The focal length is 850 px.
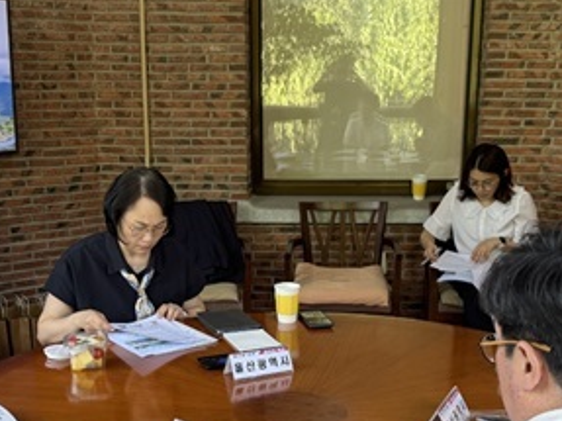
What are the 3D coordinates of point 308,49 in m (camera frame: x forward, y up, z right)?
(5.12, 0.93, 0.16)

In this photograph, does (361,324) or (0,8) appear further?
(0,8)

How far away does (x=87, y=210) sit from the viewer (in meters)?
5.05

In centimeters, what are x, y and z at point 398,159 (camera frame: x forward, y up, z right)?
(520, 30, 71)

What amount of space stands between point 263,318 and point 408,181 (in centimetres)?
269

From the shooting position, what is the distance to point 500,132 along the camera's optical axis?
4.95m

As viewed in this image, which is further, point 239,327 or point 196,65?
point 196,65

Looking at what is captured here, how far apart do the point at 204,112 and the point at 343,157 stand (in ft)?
2.90

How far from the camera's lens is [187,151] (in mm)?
5042

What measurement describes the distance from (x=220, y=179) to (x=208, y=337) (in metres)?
2.70

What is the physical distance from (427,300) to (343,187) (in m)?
0.94

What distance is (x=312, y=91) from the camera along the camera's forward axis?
5159 mm

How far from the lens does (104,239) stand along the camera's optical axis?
8.73ft

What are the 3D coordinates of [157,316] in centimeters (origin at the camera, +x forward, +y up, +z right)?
(258, -33, -38)

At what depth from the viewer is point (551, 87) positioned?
485cm

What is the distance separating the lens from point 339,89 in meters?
5.16

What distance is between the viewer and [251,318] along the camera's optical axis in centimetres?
265

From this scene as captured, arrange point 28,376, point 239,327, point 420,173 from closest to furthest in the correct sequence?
point 28,376, point 239,327, point 420,173

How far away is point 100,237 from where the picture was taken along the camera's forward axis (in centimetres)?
268

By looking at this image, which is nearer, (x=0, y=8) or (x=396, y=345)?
(x=396, y=345)

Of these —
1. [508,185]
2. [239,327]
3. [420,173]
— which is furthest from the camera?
[420,173]

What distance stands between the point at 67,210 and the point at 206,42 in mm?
1259

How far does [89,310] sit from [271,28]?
9.81ft
